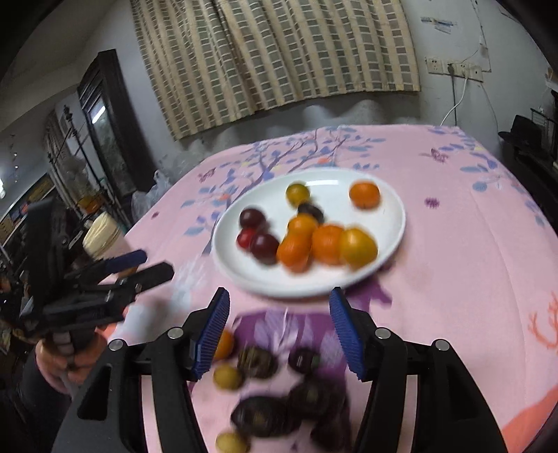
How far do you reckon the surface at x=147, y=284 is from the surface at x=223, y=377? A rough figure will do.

Measured in 3D, the distance from the surface at x=147, y=284 to the surface at x=223, y=377 is 4 inches.

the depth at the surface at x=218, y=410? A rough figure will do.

From the viewpoint of this photo, the surface at x=218, y=410 is 6 inches away.

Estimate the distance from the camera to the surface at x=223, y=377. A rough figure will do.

The distance from the camera to the surface at x=223, y=377 comes out to 6 inches.

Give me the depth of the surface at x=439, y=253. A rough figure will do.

From the look of it, the surface at x=439, y=253 is 8 inches from the camera.

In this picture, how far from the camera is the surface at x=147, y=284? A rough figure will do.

Along the camera's viewing axis, the surface at x=147, y=284 is 6 inches out.

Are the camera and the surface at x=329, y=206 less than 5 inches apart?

No.

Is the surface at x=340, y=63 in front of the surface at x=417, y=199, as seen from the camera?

No.

